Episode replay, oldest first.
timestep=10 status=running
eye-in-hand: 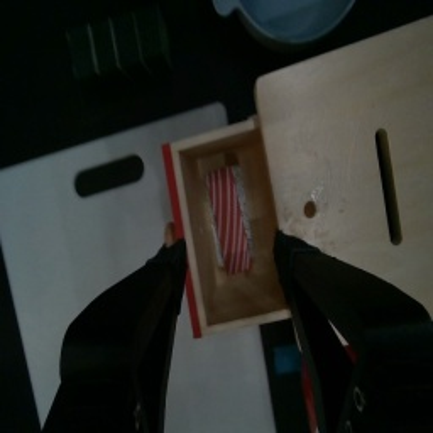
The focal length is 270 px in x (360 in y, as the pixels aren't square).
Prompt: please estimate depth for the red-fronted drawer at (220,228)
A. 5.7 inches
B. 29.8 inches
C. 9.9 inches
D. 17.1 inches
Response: C.

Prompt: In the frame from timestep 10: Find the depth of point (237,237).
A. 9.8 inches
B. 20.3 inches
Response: A.

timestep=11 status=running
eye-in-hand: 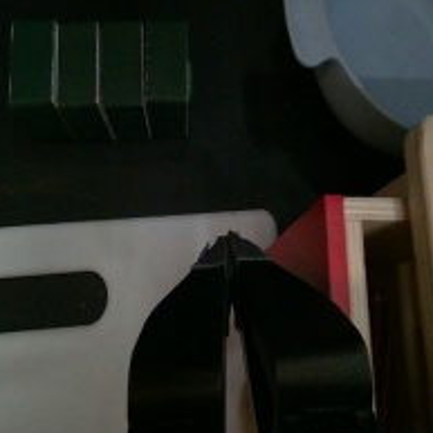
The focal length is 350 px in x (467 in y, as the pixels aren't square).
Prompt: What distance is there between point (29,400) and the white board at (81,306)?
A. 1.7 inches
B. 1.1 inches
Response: A.

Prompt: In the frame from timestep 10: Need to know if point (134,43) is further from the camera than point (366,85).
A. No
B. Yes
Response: B.

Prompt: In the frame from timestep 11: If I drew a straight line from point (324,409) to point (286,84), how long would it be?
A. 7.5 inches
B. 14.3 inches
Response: A.

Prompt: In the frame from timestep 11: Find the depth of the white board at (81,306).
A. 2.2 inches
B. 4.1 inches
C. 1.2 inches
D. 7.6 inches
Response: D.

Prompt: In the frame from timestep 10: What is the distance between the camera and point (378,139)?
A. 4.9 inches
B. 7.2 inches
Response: B.

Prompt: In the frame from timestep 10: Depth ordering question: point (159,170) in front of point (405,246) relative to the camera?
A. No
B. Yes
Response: A.

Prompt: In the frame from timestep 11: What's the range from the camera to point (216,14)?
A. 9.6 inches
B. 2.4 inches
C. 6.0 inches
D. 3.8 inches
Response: A.

